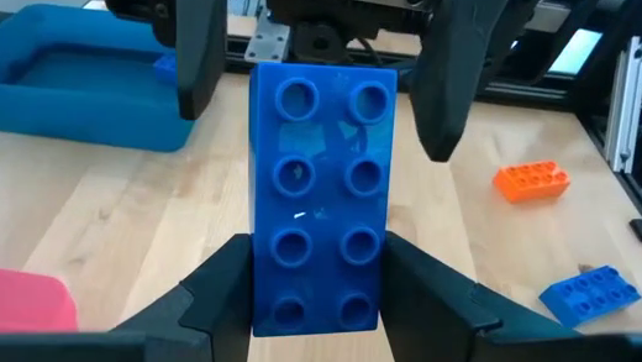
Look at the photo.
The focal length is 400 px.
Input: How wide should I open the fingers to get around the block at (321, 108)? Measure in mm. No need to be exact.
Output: Just about 33mm.
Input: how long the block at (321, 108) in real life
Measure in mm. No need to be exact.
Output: 64mm end to end.
